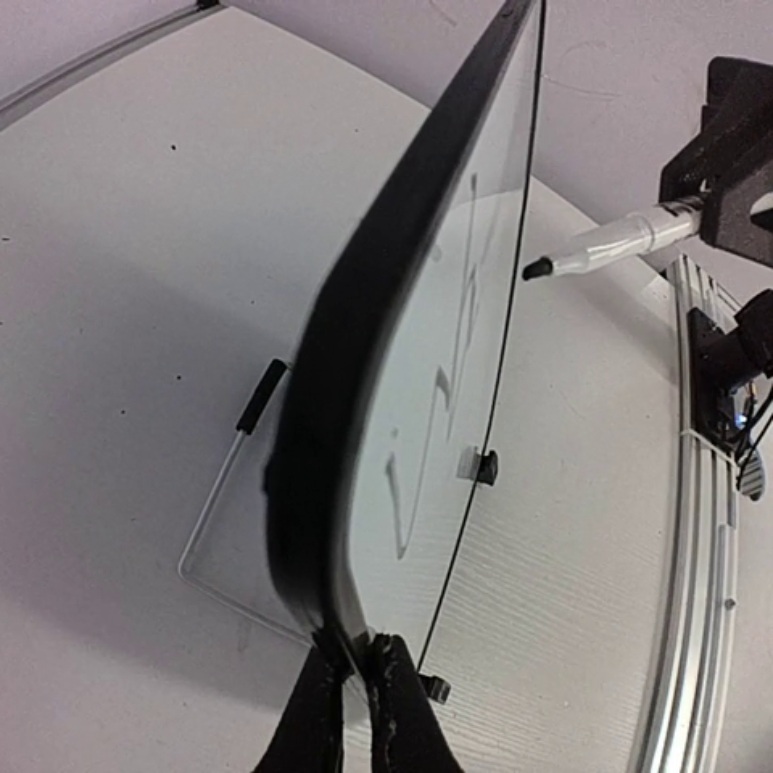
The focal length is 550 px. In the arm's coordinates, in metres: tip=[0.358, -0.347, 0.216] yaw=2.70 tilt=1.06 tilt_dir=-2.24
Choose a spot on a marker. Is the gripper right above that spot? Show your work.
Marker: pixel (651, 229)
Going straight down, the gripper lands at: (219, 673)
Error right in the image ≈ 0.046 m
Error up in the image ≈ 0.077 m
Image right, in the arm's axes = (cos(yaw), sin(yaw)) = (cos(2.70), sin(2.70)) = (-0.904, 0.427)
Image up, in the arm's axes = (-sin(yaw), cos(yaw)) = (-0.427, -0.904)
Move = error right × image right + error up × image up = 0.046 × (-0.904, 0.427) + 0.077 × (-0.427, -0.904) = (-0.074, -0.050) m
Goal = tip + move = (0.358, -0.347) + (-0.074, -0.050) = (0.284, -0.397) m
Length of the move = √((-0.074)² + (-0.050)²) = 0.089 m
Lined up (within 0.02 m)? 0.089 ≥ 0.02, so no
